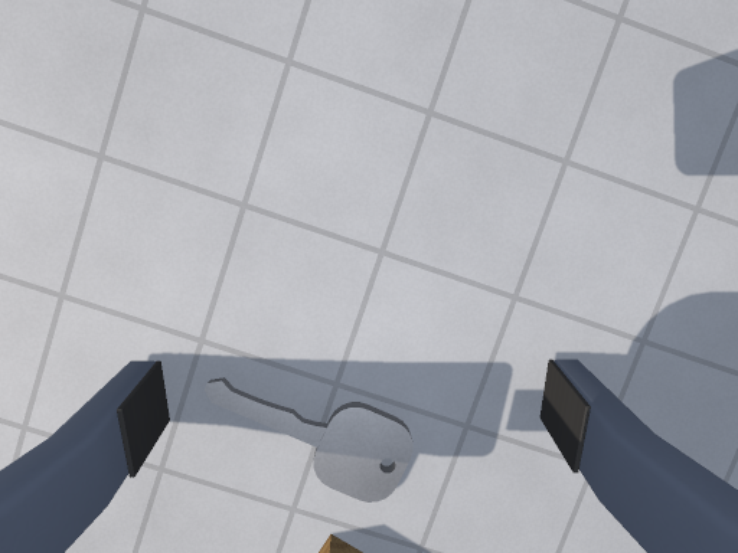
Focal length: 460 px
<question>distance left right from fingers to the key at pixel 335,441 (centimetres)? Number only. Use signs: + is left.</question>
<answer>+0.6</answer>
<question>So is the surface at 209,222 left of the fingers, or right of them?</question>
<answer>left</answer>
<question>What is the lateral distance, with direction, from the gripper tips to the surface at 474,272 (centimetres)? Number only. Count left as positive.</question>
<answer>-3.0</answer>
<question>How far is it from the fingertips to the surface at 41,321 (centimetres)? Number only.</question>
<answer>8.1</answer>
